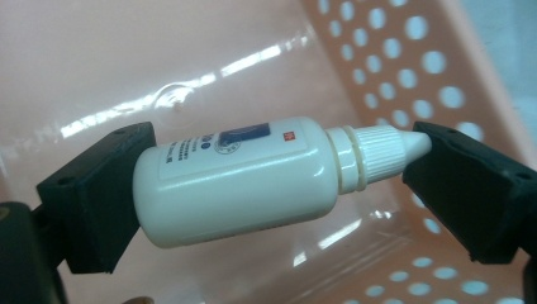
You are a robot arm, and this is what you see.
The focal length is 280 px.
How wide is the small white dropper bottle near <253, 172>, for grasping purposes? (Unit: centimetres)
3.0 cm.
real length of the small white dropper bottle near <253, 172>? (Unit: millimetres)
86 mm.
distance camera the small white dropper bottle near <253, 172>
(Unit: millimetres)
71 mm.
